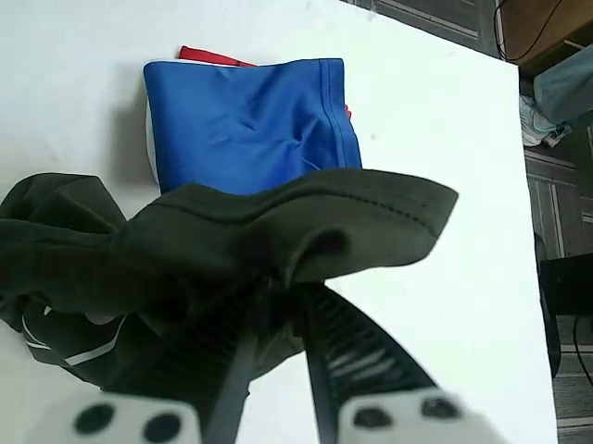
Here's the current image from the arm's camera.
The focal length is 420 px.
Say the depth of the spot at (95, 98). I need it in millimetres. 337 millimetres
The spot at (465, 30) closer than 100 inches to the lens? yes
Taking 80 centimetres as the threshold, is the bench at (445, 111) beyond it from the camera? no
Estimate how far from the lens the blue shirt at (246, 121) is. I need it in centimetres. 31.7 centimetres
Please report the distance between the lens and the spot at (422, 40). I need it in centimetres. 48.9 centimetres
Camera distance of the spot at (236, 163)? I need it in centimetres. 28.7 centimetres
